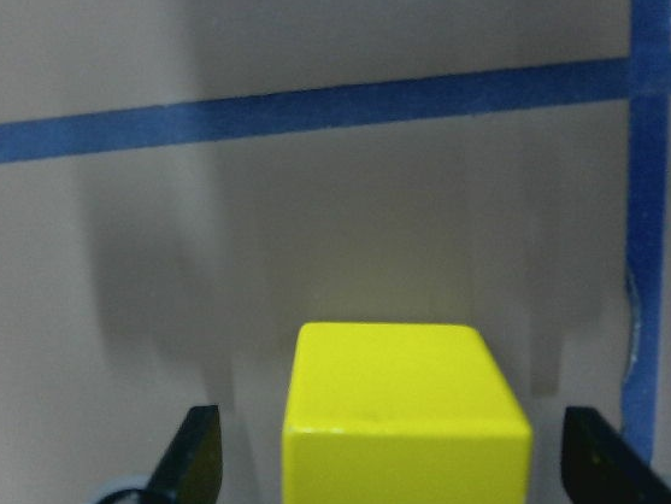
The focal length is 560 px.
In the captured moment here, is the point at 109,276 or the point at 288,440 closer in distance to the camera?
the point at 288,440

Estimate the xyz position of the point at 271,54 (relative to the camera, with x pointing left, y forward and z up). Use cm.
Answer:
(1.7, 14.9, 5.2)

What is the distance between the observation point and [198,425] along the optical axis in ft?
0.429

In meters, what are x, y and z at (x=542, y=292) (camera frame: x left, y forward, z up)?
(-0.061, 0.167, -0.012)

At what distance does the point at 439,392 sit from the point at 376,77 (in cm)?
8.3

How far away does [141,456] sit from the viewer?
0.611ft

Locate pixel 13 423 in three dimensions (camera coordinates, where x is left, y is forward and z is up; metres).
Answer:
(0.103, 0.183, -0.055)

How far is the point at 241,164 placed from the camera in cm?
15.7

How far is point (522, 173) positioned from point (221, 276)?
3.59 inches

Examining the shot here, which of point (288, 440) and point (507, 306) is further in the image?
point (507, 306)

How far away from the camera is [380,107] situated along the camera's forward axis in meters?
0.152

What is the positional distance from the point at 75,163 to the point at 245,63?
0.056 metres

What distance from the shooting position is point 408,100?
15.1cm

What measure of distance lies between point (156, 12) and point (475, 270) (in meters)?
0.113

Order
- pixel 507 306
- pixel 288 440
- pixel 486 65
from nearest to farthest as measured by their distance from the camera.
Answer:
pixel 288 440 < pixel 486 65 < pixel 507 306

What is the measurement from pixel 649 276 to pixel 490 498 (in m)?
0.085

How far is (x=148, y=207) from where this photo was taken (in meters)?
0.161

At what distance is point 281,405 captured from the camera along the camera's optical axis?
180mm

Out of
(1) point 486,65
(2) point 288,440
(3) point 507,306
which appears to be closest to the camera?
(2) point 288,440

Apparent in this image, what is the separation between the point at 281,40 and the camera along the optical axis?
14.8cm

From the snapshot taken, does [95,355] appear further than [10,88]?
Yes

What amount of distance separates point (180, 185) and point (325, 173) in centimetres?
4.1

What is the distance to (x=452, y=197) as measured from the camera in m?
0.159
